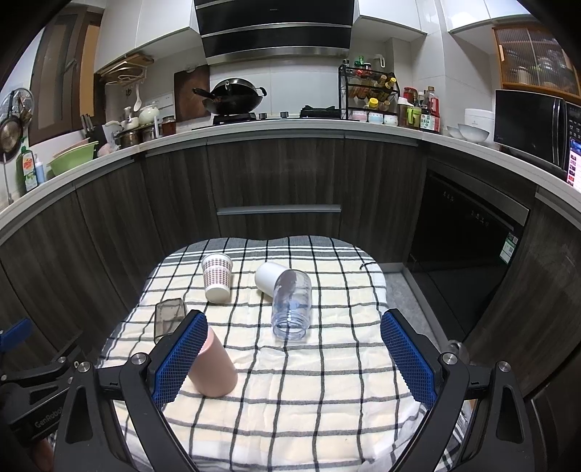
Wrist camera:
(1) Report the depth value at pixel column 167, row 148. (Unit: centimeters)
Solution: about 85.5 centimeters
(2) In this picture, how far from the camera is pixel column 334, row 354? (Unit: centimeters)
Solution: about 33.8 centimeters
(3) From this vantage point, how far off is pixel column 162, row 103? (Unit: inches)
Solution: about 45.3 inches
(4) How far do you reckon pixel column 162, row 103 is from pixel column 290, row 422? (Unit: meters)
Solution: about 1.854 meters
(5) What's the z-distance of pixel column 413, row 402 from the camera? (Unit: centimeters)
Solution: about 24.2 centimeters
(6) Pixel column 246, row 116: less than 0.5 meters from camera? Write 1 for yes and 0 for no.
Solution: 0
